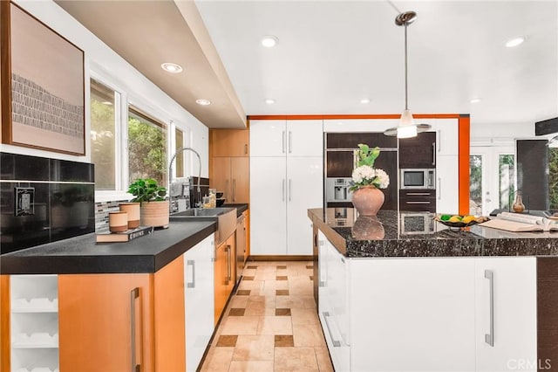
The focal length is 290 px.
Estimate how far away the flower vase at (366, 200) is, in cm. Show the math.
Endpoints: (351, 200), (384, 200)
Actual size ≈ 24.7 cm
Size in the image = 384 - 351 = 33 px
Depth = focal length × actual size / size in the image = 290 × 24.7 / 33 = 217.1 cm
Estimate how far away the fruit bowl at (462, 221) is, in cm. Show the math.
Endpoints: (436, 219), (487, 220)
Actual size ≈ 26.1 cm
Size in the image = √((487 - 436)² + (220 - 219)²) = 51 px
Depth = focal length × actual size / size in the image = 290 × 26.1 / 51 = 148.4 cm
